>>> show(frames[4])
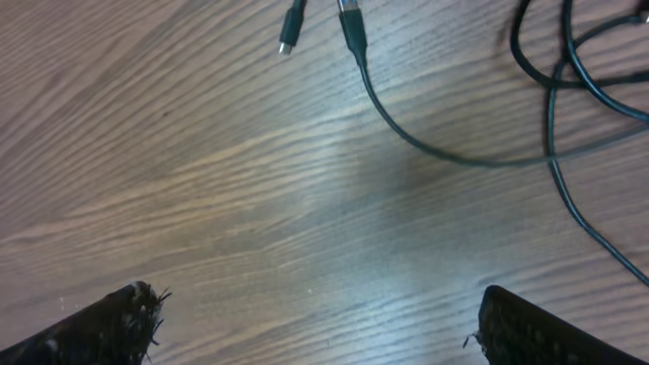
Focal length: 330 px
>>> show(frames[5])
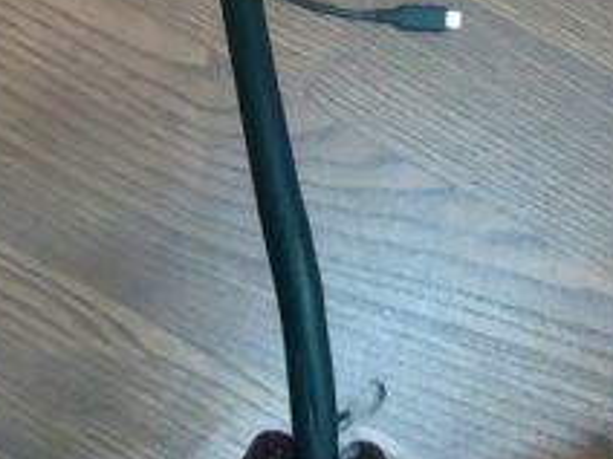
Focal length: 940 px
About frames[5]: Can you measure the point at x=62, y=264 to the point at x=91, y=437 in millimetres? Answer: 77 mm.
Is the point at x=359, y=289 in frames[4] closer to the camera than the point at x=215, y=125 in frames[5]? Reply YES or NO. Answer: YES.
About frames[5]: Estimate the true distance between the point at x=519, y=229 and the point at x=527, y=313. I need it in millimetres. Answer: 41 mm.
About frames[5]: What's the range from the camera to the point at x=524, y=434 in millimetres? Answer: 451 mm.
